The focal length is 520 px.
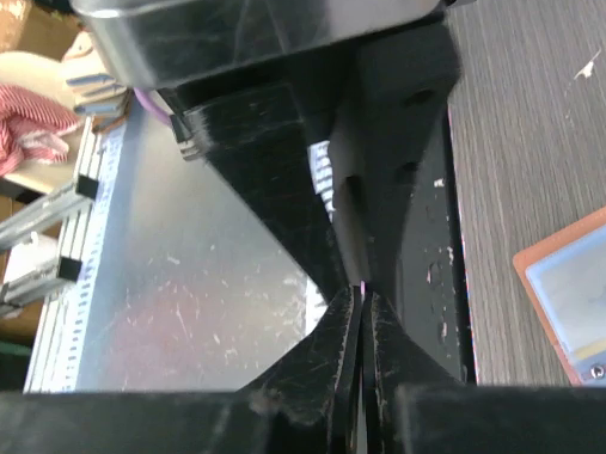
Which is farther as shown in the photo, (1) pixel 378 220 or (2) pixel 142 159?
(2) pixel 142 159

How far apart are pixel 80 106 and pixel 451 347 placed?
0.616 m

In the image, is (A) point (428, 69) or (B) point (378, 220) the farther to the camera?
(B) point (378, 220)

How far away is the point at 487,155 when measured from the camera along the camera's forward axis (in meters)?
0.345

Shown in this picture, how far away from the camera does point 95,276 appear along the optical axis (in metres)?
0.661

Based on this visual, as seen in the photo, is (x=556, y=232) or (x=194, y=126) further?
(x=556, y=232)

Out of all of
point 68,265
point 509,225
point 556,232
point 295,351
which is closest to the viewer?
point 295,351

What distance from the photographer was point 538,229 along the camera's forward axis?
302 millimetres

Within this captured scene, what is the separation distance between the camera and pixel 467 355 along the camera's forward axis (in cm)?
30.8

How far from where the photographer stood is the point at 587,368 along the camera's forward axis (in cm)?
25.1

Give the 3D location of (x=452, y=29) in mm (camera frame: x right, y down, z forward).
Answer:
(120, -159, 406)

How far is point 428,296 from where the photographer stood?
0.339m

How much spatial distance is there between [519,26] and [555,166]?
0.121 metres

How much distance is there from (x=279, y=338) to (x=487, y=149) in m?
0.216

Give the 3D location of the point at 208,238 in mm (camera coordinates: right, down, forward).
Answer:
(-91, 12, 528)

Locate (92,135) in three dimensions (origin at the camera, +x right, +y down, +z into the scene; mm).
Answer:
(-301, -132, 796)

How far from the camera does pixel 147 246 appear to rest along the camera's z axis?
60.3 cm

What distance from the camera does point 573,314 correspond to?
0.868 ft

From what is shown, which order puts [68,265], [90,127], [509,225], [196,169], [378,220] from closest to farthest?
[378,220] → [509,225] → [196,169] → [68,265] → [90,127]

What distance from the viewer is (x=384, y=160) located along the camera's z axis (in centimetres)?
13.3

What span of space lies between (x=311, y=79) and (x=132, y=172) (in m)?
0.608

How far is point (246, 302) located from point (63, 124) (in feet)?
4.330

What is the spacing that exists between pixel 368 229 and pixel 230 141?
0.060 m
